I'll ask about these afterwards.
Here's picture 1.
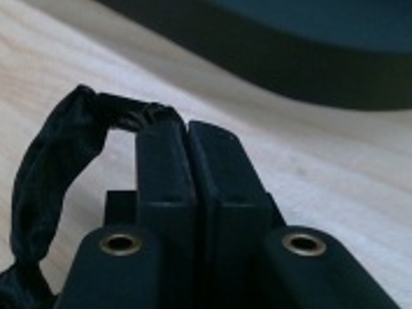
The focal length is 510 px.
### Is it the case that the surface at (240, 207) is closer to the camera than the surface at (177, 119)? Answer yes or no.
Yes

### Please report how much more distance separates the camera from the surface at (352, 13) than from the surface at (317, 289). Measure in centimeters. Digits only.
11.7

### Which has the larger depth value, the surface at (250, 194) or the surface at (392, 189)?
surface at (392, 189)

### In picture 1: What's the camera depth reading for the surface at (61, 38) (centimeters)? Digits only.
17.8

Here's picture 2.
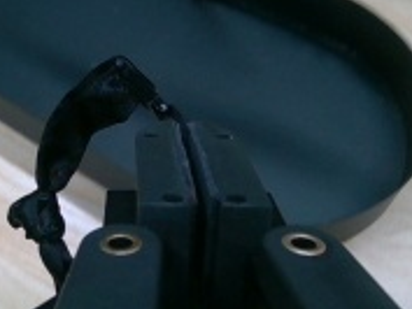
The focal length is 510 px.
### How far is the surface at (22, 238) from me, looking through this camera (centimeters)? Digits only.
21.4

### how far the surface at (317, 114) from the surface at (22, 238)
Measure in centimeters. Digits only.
15.6

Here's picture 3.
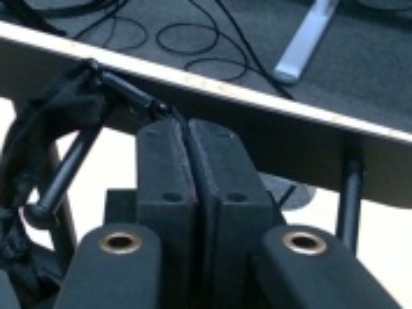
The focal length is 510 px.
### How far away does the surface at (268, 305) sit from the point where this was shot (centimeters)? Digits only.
7.4

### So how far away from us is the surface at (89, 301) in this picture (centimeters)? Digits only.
6.0

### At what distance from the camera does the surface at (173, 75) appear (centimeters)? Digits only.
42.5

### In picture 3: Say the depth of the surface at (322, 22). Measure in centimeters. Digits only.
156.7

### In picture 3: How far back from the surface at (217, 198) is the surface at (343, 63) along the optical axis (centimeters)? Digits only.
141.7

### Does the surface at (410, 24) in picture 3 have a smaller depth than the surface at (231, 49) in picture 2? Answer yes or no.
No

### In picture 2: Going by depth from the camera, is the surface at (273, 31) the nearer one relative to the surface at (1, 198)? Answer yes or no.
No

